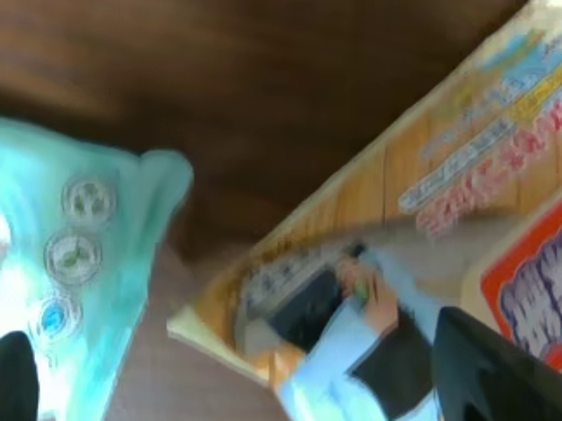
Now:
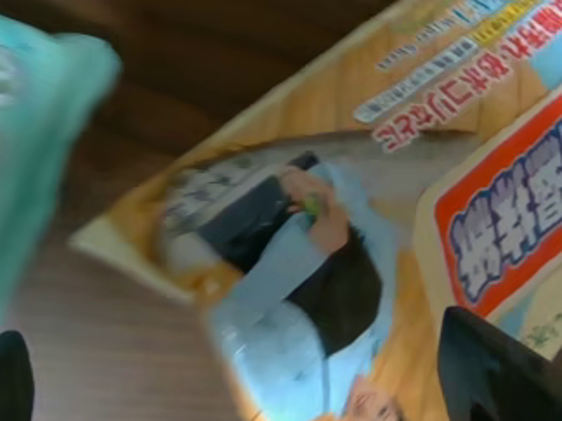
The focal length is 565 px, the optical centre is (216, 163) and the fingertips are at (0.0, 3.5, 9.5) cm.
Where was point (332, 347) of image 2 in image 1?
[396, 414]
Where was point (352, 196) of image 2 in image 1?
[400, 278]
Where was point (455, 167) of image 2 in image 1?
[498, 241]
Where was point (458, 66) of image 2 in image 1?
[495, 146]
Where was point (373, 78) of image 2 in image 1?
[415, 166]
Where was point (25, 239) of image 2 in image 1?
[126, 332]
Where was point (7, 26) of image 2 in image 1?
[101, 156]
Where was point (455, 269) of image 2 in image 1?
[511, 335]
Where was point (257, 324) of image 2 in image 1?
[323, 396]
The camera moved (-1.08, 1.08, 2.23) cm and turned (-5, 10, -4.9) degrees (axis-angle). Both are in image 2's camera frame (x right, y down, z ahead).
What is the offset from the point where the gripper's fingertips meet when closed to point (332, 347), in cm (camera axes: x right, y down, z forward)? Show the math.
In image 1: (396, 414)
Lens distortion: small
With the camera's turn undone = (396, 414) rotated by (5, -10, 4.9) degrees = (270, 359)
Parallax in x = 270 - 332 = -62 px
Pixels from centre = 270 - 216 = 54 px
Depth = (focal length · move right - pixels from centre · move ahead) / parallax = (565 · (-1.08) - 54 · 2.23) / (-62) = (-610.2 - 120.42) / (-62) = -730.62 / (-62) = 11.8 cm
Right of the camera = (x - centre x) · depth / focal length = (332 - 216) · 11.8 / 565 = 2.4 cm
Down from the camera = (y - centre y) · depth / focal length = (347 - 163) · 11.8 / 565 = 3.8 cm
Offset = (right, down, depth) - fingertips = (2.4, 3.8, 11.8) - (0.0, 3.5, 9.5) = (2.4, 0.3, 2.3) cm
Between the fingers? no
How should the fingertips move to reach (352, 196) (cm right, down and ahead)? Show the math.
In image 1: (400, 278)
Lens distortion: small
With the camera's turn undone = (400, 278) rotated by (5, -10, 4.9) degrees = (286, 234)
Parallax in x = 286 - 352 = -66 px
Pixels from centre = 286 - 216 = 70 px
Depth = (focal length · move right - pixels from centre · move ahead) / parallax = (565 · (-1.08) - 70 · 2.23) / (-66) = (-610.2 - 156.1) / (-66) = -766.3 / (-66) = 11.6 cm
Right of the camera = (x - centre x) · depth / focal length = (352 - 216) · 11.6 / 565 = 2.8 cm
Down from the camera = (y - centre y) · depth / focal length = (196 - 163) · 11.6 / 565 = 0.7 cm
Offset = (right, down, depth) - fingertips = (2.8, 0.7, 11.6) - (0.0, 3.5, 9.5) = (2.8, -2.8, 2.1) cm
Between the fingers? no
